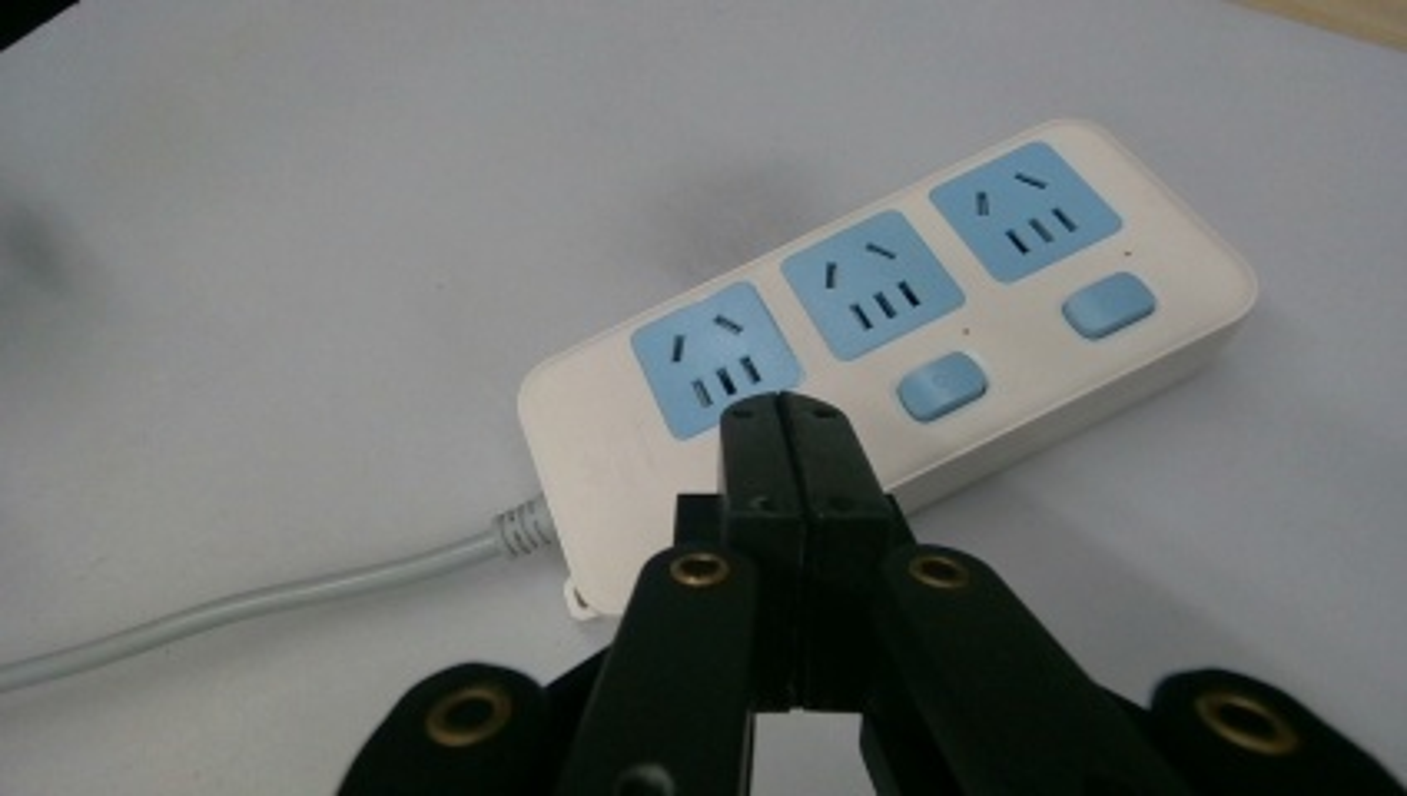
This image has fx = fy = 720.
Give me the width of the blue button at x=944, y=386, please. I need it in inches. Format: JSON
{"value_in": 0.5}

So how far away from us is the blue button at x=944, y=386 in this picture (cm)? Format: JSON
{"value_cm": 15.6}

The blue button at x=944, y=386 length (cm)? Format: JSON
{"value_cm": 1.8}

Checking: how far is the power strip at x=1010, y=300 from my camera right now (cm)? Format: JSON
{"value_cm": 16.2}

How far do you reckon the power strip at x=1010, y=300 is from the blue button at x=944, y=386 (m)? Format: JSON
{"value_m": 0.027}

